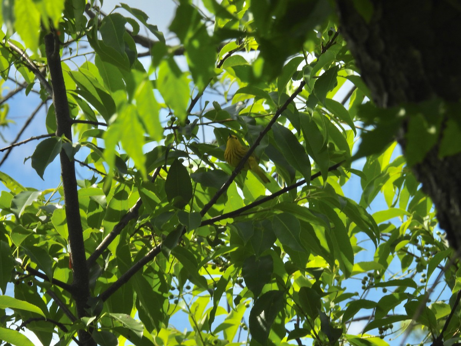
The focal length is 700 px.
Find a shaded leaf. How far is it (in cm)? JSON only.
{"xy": [257, 272], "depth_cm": 143.3}
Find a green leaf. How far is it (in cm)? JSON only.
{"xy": [127, 137], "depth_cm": 84.5}
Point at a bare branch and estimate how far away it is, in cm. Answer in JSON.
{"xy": [265, 198], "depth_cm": 143.2}
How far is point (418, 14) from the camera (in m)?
0.834
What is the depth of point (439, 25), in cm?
82.9
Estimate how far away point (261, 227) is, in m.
1.424
